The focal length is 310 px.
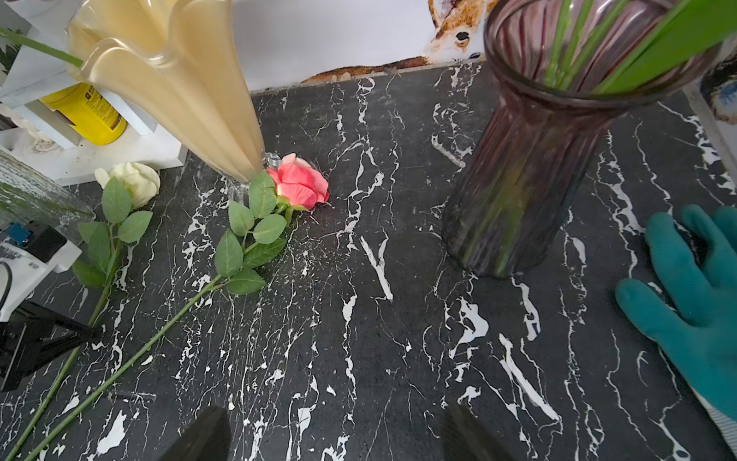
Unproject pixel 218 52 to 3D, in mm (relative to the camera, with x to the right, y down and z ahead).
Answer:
(-128, -139, 254)

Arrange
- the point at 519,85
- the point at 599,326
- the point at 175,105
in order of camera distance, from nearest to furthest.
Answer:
the point at 519,85 < the point at 175,105 < the point at 599,326

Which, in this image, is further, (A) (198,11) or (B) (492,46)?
(A) (198,11)

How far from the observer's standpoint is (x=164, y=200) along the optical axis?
0.44 m

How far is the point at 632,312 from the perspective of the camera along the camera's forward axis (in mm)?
295

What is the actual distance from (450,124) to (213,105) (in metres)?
0.30

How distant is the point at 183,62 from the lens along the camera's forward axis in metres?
0.22

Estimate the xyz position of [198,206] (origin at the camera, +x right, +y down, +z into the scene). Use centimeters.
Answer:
(-25.1, -3.3, 43.1)

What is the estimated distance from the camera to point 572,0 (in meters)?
0.19

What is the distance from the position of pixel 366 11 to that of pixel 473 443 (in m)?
0.51

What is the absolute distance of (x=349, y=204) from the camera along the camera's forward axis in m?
0.40

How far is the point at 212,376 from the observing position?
12.56 inches

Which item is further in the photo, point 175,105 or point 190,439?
point 175,105

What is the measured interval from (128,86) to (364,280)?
270 mm

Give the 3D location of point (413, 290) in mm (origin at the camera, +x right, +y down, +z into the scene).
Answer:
(45, 61, 338)

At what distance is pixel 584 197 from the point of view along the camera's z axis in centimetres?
36.5

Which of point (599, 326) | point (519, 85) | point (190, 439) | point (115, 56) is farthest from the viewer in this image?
point (599, 326)

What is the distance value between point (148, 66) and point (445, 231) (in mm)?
288

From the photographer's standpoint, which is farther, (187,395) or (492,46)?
(187,395)

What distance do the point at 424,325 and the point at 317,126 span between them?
1.011ft

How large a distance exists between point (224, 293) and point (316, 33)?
1.262ft

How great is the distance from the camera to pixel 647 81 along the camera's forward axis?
16.5 cm

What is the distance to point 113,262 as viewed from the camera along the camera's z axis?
1.236ft
